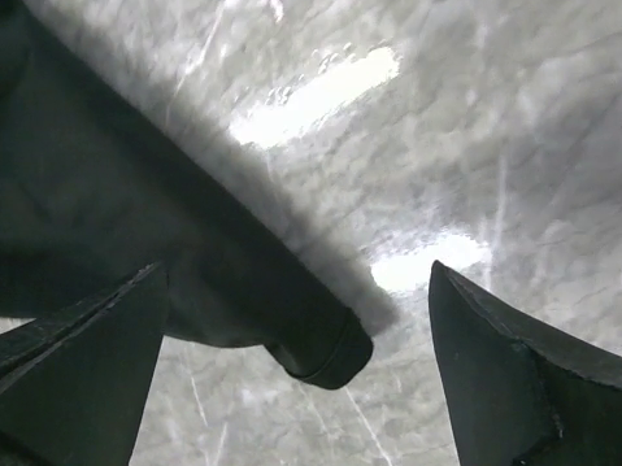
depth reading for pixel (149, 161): 21 centimetres.
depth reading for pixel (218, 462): 29 centimetres.
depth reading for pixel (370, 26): 18 centimetres.
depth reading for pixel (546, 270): 18 centimetres.
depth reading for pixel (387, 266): 20 centimetres.
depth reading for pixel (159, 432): 30 centimetres.
